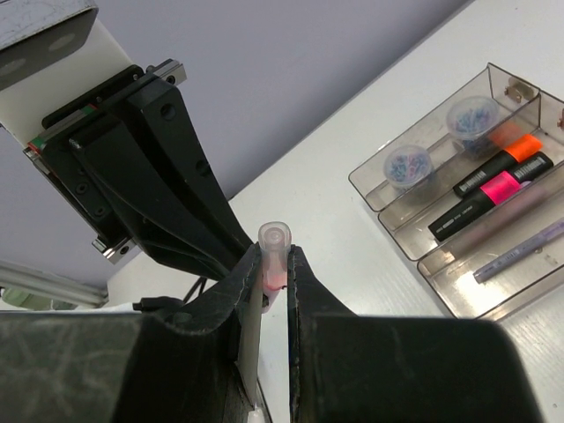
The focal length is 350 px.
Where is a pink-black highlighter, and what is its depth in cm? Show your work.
Position in the image: (506, 184)
Opposite edges: (432, 233), (547, 157)
Size in pixels = sqrt((547 - 432)^2 + (233 - 157)^2) = 138 px
Physical size ≈ 15.2 cm
Depth = focal length * physical size / size in pixels = 350 * 15.2 / 138 = 38.6 cm
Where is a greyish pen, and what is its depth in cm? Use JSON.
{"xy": [486, 272], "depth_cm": 37.7}
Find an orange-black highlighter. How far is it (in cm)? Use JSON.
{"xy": [527, 144], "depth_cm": 40.5}
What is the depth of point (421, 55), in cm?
57.9
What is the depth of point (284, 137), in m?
0.671
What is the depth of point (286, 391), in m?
0.445
